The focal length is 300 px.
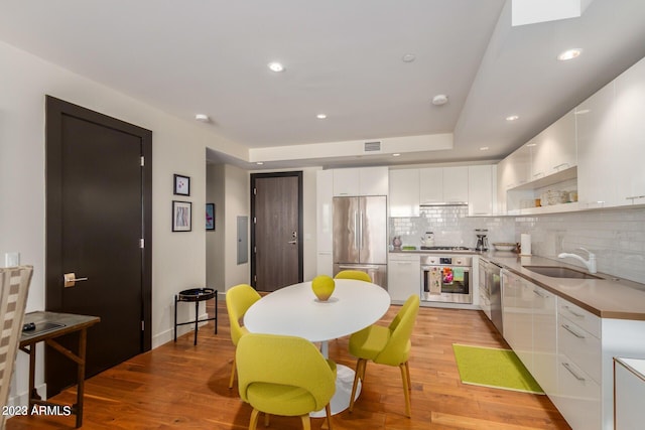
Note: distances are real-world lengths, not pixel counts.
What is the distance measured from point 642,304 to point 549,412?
3.56 ft

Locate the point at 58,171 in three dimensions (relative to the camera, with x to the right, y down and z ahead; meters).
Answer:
(-2.10, -0.35, 2.43)

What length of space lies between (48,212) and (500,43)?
337 cm

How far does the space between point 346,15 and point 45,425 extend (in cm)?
336

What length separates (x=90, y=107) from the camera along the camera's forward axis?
2719 millimetres

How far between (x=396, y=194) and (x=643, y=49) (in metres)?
3.55

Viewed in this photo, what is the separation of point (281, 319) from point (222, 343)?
1.98 m

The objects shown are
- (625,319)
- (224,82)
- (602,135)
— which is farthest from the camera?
(224,82)

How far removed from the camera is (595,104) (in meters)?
2.08

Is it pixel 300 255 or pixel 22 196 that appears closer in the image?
pixel 22 196

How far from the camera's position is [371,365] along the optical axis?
295cm

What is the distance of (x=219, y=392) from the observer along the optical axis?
98.1 inches

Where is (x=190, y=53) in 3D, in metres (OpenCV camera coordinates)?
(-0.98, -1.20, 2.27)

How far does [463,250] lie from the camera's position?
5008 mm

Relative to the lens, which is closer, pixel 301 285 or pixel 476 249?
pixel 301 285

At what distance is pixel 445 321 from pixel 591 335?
8.66ft

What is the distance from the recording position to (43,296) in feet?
7.73

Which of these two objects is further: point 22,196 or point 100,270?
point 100,270

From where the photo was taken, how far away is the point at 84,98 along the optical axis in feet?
8.75

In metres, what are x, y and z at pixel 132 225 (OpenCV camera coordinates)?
(-1.93, 0.10, 3.09)

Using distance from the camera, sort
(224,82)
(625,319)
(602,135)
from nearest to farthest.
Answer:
1. (625,319)
2. (602,135)
3. (224,82)

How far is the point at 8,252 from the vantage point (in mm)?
2137

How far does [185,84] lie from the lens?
276 cm
